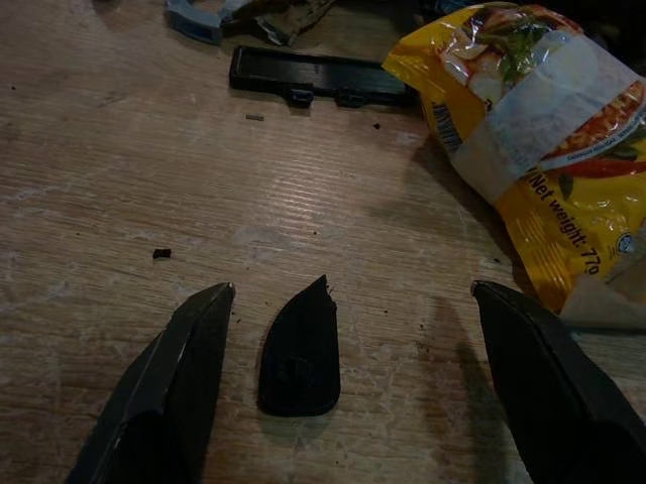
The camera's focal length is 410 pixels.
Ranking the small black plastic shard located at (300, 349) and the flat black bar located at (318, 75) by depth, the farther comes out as the flat black bar.
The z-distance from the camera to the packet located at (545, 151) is 13 centimetres.
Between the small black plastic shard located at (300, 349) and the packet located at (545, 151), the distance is 9 centimetres.
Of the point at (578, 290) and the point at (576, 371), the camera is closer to the point at (576, 371).
